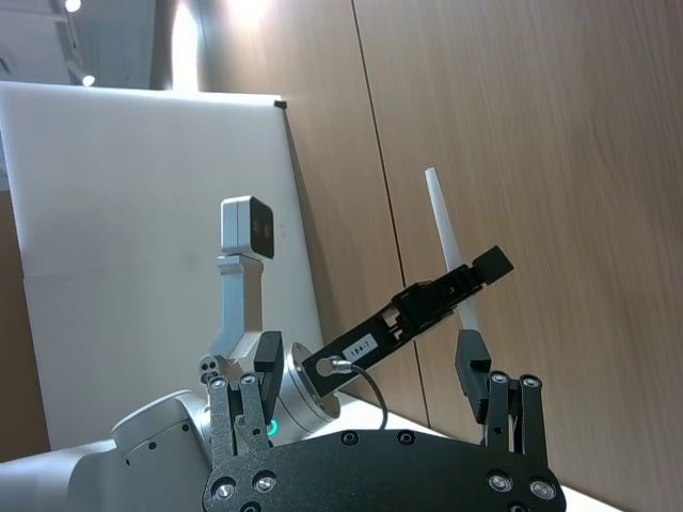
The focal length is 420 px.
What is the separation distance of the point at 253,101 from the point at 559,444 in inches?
34.17

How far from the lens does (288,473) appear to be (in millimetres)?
108

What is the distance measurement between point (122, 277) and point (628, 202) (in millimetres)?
798

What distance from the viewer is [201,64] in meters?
1.713

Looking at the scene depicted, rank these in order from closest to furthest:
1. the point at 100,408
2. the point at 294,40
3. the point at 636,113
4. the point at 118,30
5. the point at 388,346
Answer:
1. the point at 388,346
2. the point at 636,113
3. the point at 100,408
4. the point at 294,40
5. the point at 118,30

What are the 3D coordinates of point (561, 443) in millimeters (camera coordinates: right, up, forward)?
(231, -199, 440)

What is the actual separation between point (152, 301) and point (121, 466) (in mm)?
579

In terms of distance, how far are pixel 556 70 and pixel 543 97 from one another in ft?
0.081

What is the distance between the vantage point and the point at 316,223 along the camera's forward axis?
0.915 meters

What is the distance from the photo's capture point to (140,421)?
0.937 feet

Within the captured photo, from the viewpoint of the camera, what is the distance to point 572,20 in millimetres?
363

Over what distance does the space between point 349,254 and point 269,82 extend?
53.7 centimetres

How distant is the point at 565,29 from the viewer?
0.370 meters

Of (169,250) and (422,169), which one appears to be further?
(169,250)

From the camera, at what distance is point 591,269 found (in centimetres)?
38.0

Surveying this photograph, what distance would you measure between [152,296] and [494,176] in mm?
664

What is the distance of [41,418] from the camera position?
29.39 inches

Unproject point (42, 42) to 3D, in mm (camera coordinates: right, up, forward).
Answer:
(-2208, 1569, 3044)

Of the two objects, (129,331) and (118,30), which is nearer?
(129,331)

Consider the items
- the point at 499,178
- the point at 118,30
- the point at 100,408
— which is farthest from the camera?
the point at 118,30

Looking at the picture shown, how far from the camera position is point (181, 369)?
2.708ft

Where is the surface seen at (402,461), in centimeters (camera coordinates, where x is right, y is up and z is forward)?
(1.6, -5.4, 10.9)

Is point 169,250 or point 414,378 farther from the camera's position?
point 169,250
